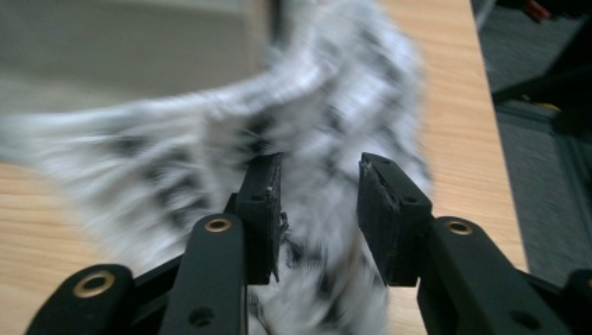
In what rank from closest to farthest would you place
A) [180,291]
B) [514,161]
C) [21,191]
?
1. [180,291]
2. [21,191]
3. [514,161]

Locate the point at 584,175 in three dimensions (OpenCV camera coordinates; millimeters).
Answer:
(933, 26, 974)

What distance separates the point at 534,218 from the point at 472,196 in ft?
3.083

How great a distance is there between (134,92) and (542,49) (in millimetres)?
1813

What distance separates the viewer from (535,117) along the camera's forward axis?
111.6 centimetres

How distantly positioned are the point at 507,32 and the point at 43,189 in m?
1.900

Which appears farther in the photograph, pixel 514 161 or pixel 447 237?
pixel 514 161

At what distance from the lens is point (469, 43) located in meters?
0.282

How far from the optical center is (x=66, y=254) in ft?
0.512

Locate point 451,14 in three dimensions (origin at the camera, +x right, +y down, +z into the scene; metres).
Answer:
(0.162, -0.159, 0.313)

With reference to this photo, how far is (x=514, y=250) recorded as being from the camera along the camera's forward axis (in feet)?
0.544

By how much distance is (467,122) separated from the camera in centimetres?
22.1

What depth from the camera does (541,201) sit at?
929 mm

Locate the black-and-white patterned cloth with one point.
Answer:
(328, 119)

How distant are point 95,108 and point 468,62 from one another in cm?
30.5

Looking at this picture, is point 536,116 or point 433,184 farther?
point 536,116

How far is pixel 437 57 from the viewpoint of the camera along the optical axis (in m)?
0.267

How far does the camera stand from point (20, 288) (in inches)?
5.76
